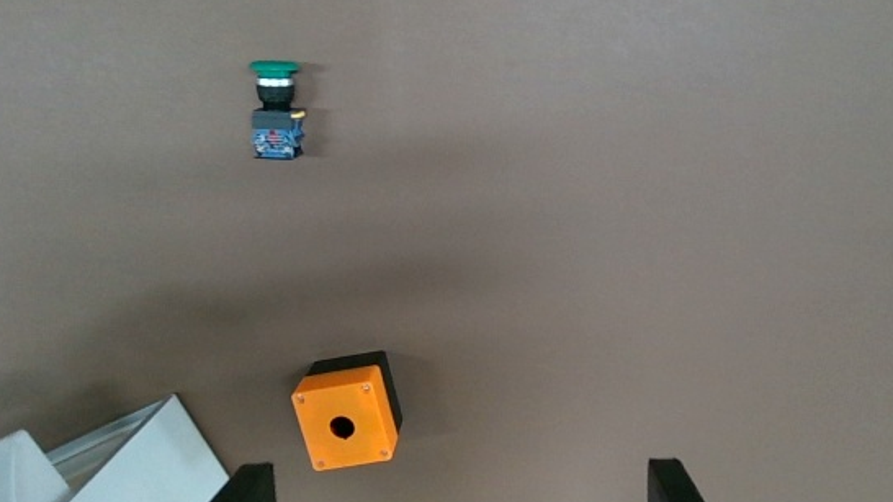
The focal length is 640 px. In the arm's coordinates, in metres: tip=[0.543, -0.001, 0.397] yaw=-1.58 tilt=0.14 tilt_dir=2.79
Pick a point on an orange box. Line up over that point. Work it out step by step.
Orange box: pixel (345, 403)
Spot straight below the gripper: (508, 195)
Error right in the picture ≈ -0.139 m
Error up in the picture ≈ -0.168 m
Picture right, in the arm's axes = (cos(yaw), sin(yaw)) = (cos(-1.58), sin(-1.58)) = (-0.009, -1.000)
Picture up, in the arm's axes = (-sin(yaw), cos(yaw)) = (1.000, -0.009)
Move = error right × picture right + error up × picture up = -0.139 × (-0.009, -1.000) + (-0.168) × (1.000, -0.009) = (-0.167, 0.141) m
Goal = tip + move = (0.543, -0.001) + (-0.167, 0.141) = (0.376, 0.140) m
Length of the move = √((-0.167)² + 0.141²) = 0.219 m
Lined up to begin with (within 0.02 m)? 0.219 ≥ 0.02, so no
